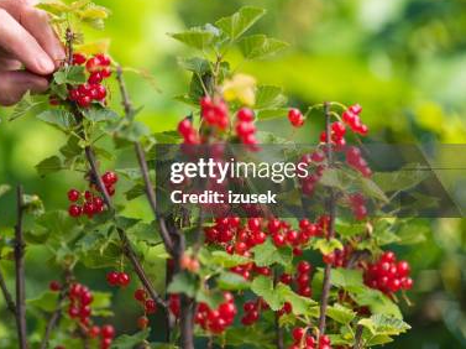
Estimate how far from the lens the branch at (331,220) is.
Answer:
98.9 centimetres.
